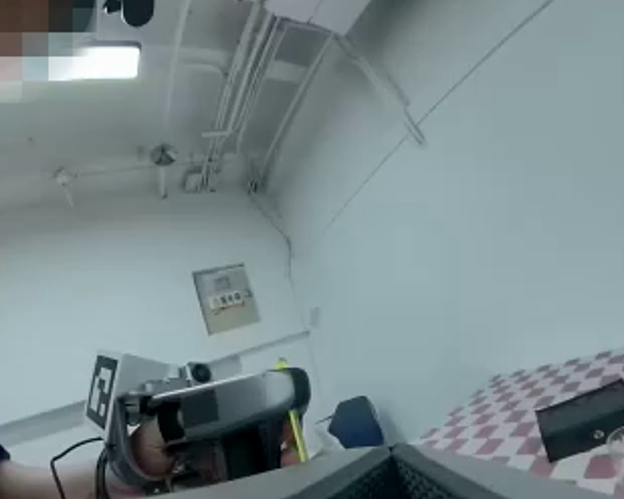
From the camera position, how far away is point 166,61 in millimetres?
1945

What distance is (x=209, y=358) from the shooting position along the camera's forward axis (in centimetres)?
235.2

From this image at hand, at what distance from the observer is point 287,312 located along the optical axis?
2.79 m

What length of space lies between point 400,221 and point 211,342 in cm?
175.0

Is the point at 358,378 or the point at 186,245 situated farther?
the point at 186,245

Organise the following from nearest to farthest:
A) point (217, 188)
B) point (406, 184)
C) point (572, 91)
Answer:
point (572, 91)
point (406, 184)
point (217, 188)

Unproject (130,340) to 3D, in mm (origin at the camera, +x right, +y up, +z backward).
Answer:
(-1397, -632, -2197)

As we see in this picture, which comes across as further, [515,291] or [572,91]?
[515,291]

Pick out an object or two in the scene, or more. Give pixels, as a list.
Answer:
- stick [293,417]

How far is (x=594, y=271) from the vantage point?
2.705ft

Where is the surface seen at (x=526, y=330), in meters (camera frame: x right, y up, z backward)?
(0.929, -0.342, -1.086)

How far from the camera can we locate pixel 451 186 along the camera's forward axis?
1.40 meters

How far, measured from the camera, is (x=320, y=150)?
237.7 centimetres

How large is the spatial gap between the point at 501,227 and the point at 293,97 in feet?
6.76

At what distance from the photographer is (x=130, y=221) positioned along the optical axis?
2.62 m

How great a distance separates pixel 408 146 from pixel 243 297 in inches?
72.51

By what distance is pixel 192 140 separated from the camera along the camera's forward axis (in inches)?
103.04

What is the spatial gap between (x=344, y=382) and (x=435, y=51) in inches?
96.74
